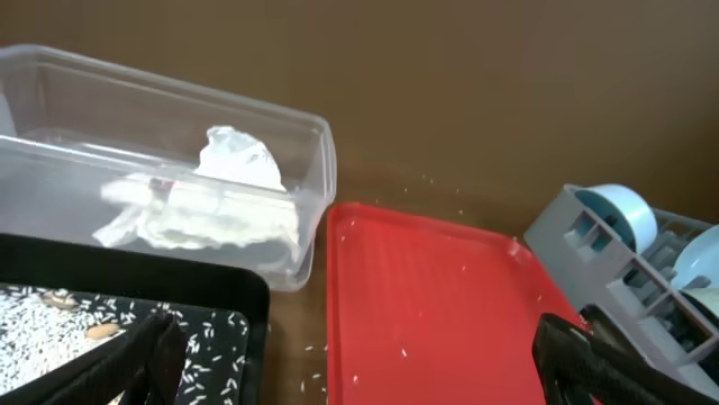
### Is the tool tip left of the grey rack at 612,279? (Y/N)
Y

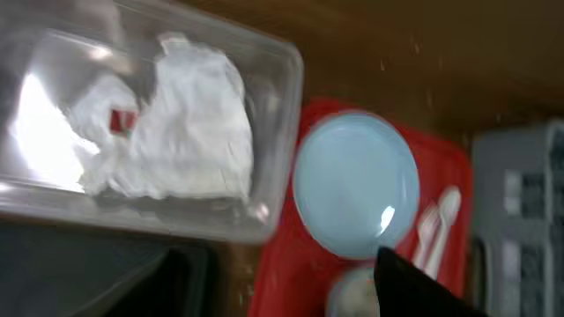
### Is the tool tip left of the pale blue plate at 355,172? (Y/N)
Y

